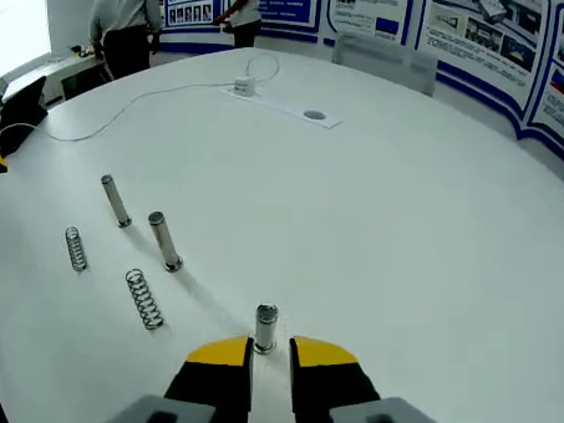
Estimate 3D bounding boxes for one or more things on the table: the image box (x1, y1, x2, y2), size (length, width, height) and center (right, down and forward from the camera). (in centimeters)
silver metal pin: [254, 304, 279, 355], [1.1, 0.9, 5.9], [-0.9, 7.4, 14.6] cm
silver metal pin: [148, 212, 183, 272], [1.3, 1.0, 5.8], [-8.7, 2.7, 18.6] cm

